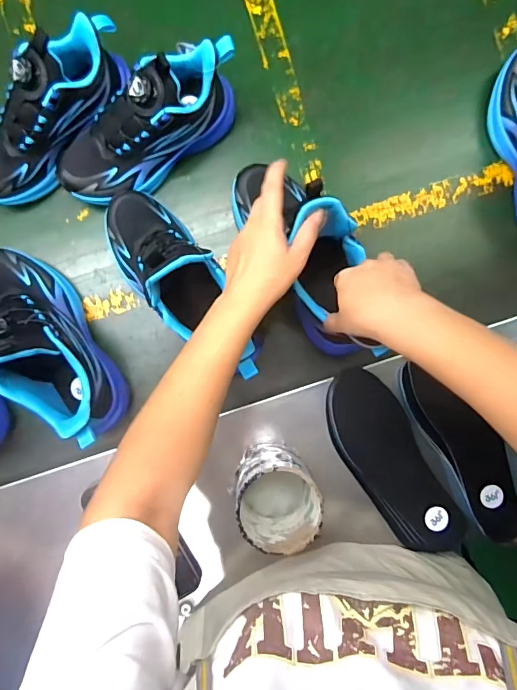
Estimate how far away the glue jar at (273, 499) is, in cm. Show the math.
Edge pixels: (273, 441), (273, 554)
Real size across the line of sight ≈ 12.2 cm
Apparent size = 554 − 441 = 113 px
Focal length ≈ 430 px
Distance = focal length × real size / apparent size = 430 × 12.2 / 113 = 46.4 cm
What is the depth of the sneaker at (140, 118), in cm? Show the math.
Edge pixels: (60, 184), (234, 48)
Real size across the line of sight ≈ 25.4 cm
Apparent size = √((234 − 60)² + (184 − 48)²) = 221 px
Distance = focal length × real size / apparent size = 430 × 25.4 / 221 = 49.4 cm
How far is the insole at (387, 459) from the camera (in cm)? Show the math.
Edge pixels: (339, 373), (441, 553)
Real size across the line of sight ≈ 24.3 cm
Apparent size = √((441 − 339)² + (553 − 373)²) = 207 px
Distance = focal length × real size / apparent size = 430 × 24.3 / 207 = 50.5 cm
